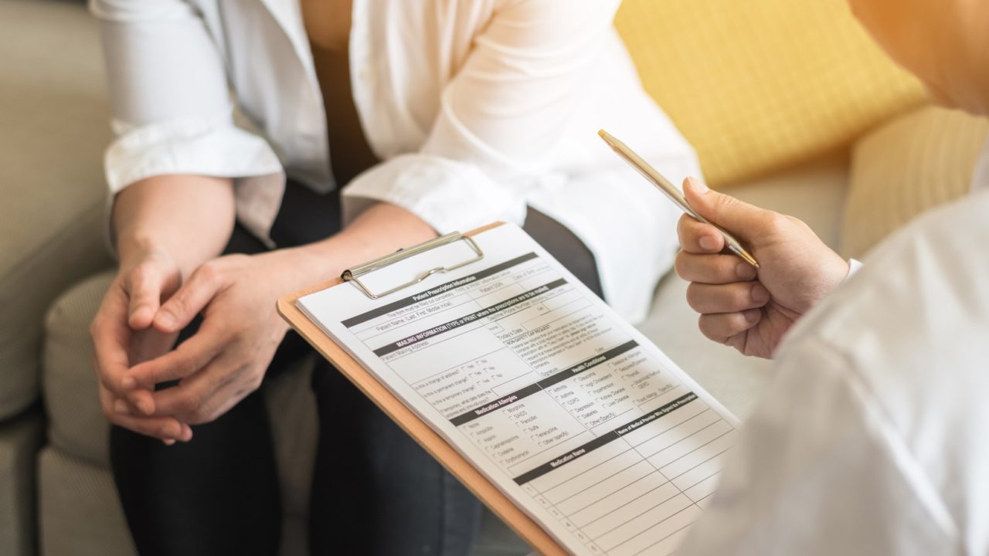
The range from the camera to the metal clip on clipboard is 1.054 metres.
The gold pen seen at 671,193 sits 0.996 metres from the camera.
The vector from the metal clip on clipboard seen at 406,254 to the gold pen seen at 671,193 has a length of 0.203 metres.
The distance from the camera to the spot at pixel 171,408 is 1.166 metres.
